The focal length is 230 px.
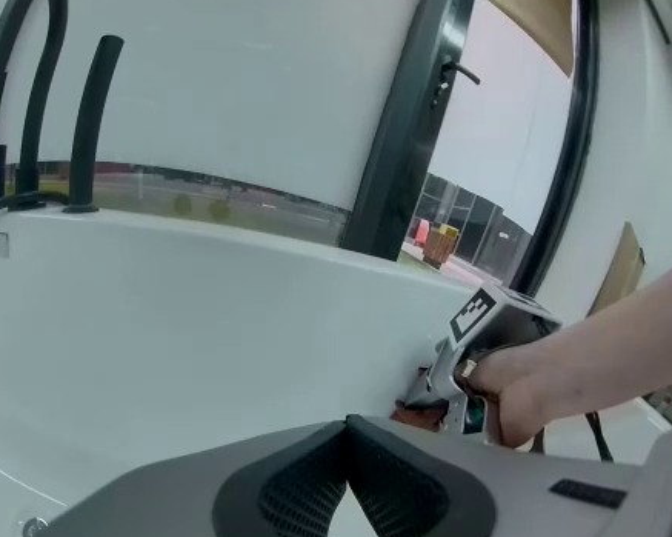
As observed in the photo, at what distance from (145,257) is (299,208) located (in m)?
0.570

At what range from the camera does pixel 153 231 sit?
0.187 m

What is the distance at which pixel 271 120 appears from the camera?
24.50 inches

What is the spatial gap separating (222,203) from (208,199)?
4.5 cm

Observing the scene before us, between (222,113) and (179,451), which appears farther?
(222,113)

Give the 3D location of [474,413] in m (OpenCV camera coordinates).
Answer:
(0.115, 0.115, 0.150)

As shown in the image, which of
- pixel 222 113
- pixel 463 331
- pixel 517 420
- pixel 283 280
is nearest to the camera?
pixel 517 420

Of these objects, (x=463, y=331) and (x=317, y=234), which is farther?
(x=317, y=234)

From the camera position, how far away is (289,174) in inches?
26.81

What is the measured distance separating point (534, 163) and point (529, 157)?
0.040 meters

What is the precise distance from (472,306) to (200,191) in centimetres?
75.0

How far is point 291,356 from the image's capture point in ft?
0.762

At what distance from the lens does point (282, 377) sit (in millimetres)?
232

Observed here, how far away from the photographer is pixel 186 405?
20.5 centimetres

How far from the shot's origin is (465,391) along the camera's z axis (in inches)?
6.50

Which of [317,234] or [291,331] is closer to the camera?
[291,331]

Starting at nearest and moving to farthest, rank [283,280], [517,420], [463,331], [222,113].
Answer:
[517,420]
[463,331]
[283,280]
[222,113]

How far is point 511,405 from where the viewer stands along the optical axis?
0.413 ft

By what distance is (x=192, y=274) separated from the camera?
0.200 meters

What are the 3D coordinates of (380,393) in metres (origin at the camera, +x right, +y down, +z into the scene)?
(0.058, 0.159, 0.267)

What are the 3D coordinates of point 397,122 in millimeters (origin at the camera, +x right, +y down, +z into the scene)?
(176, -437, 640)

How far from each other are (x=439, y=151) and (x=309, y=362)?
777 mm

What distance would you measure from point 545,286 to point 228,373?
1.311m
